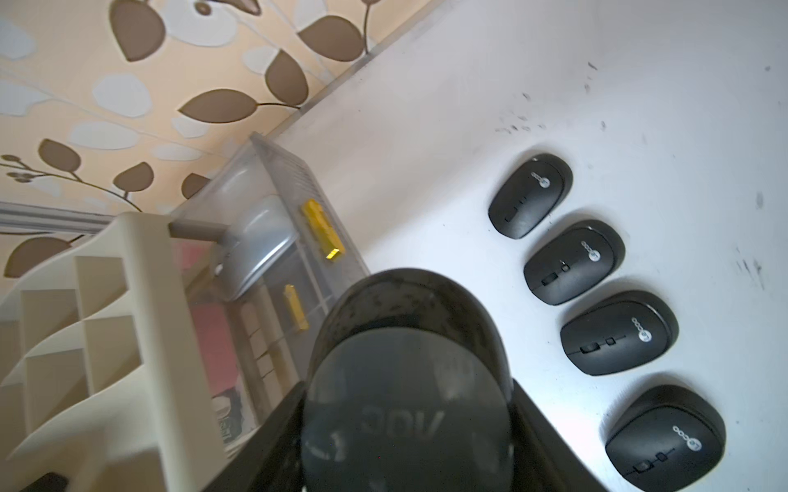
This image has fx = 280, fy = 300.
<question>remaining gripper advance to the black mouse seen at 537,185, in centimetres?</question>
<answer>About 23.1 centimetres.</answer>
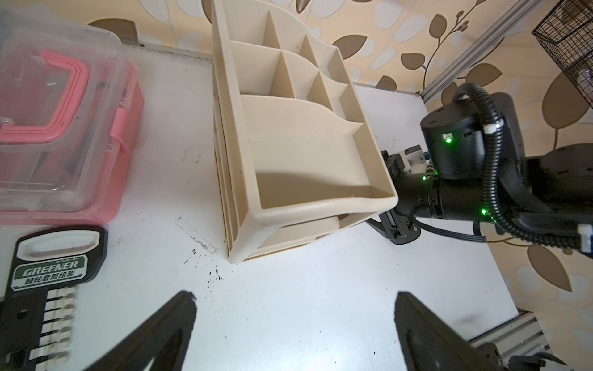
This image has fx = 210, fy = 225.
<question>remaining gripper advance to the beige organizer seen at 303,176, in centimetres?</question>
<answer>About 11.5 centimetres.</answer>
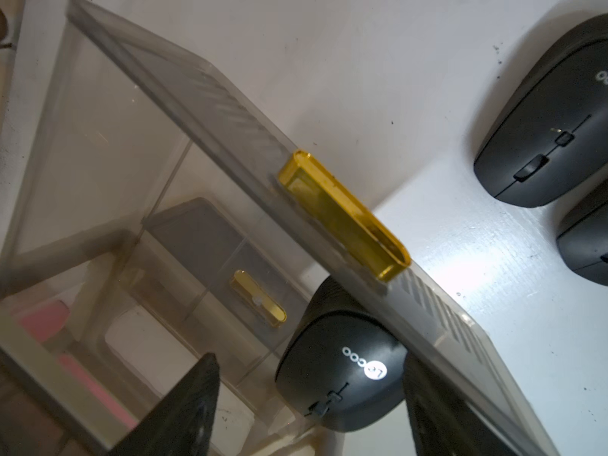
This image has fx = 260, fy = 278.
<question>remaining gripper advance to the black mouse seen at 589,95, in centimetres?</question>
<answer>About 8.0 centimetres.</answer>
